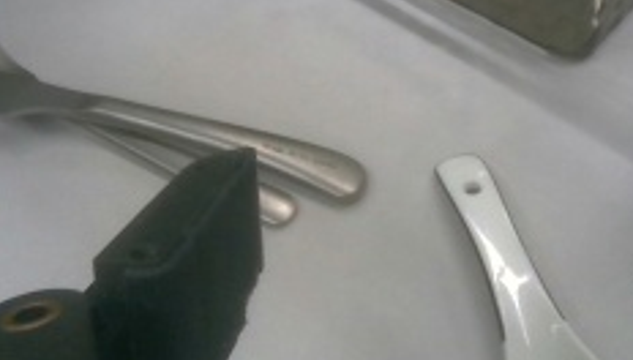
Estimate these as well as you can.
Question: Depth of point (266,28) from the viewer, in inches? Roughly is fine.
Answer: 10 inches.

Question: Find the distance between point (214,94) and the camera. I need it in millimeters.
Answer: 249 millimeters.

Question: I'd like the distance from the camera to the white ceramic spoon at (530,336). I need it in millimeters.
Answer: 161 millimeters.

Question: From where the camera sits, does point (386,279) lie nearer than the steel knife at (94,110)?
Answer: Yes.

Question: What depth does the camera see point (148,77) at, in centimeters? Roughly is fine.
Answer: 26 centimeters.

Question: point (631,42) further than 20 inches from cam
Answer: No.

